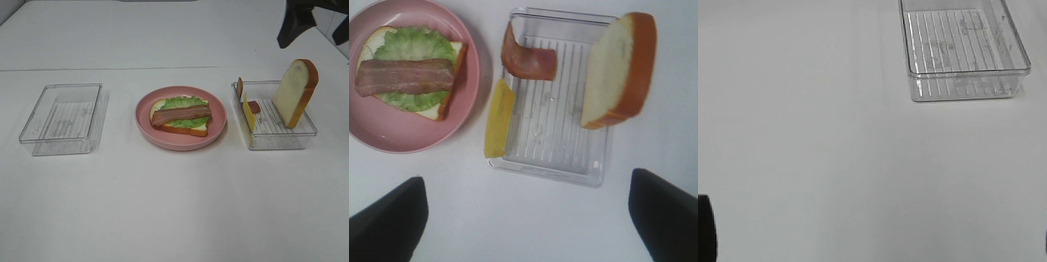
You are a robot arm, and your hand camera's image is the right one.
> How far does the arm still need to advance before the fingertips are even with the tray at (963, 84)?
~13.5 in.
> Is the target, the tray at (963, 84), left or right of where the fingers are?
Right.
